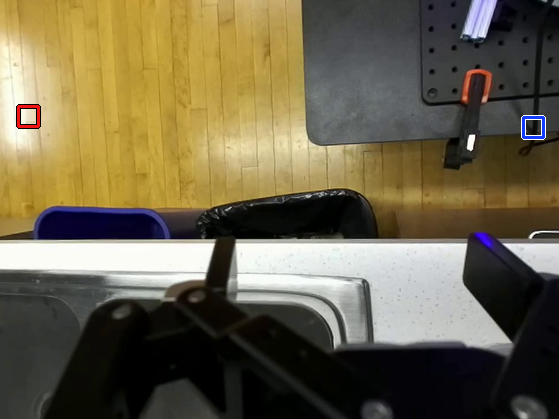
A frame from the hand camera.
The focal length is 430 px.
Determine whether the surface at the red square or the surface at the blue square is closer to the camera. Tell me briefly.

The nearer one is the surface at the blue square.

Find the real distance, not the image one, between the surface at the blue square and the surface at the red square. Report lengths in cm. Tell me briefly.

I get 160.8 centimeters.

